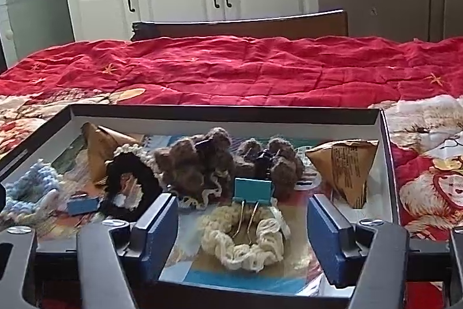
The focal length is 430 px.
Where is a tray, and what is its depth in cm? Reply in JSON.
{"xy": [224, 114], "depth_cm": 40.2}
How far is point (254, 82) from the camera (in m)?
0.552
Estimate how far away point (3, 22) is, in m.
1.909
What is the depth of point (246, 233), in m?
0.275
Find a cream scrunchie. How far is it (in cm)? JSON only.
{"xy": [241, 252], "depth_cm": 24.3}
